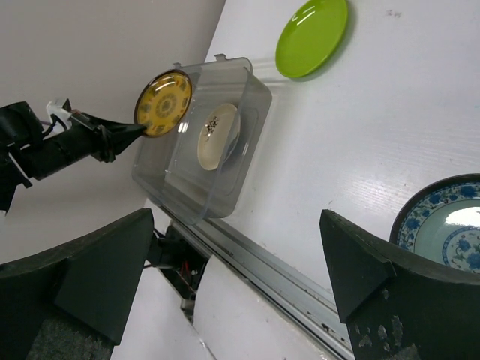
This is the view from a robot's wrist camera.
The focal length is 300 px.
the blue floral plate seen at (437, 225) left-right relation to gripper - right
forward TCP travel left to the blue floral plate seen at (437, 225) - 7.5 centimeters
